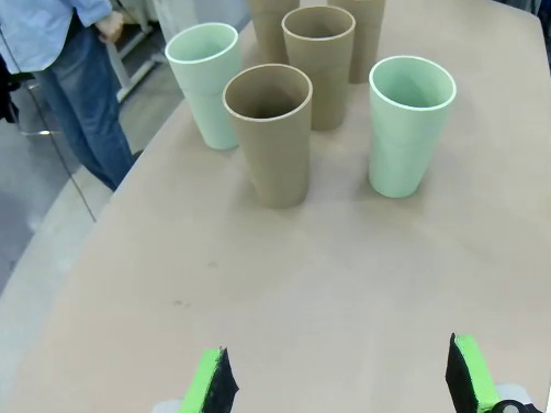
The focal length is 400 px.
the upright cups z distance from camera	406 mm
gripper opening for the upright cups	80 mm
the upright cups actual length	179 mm
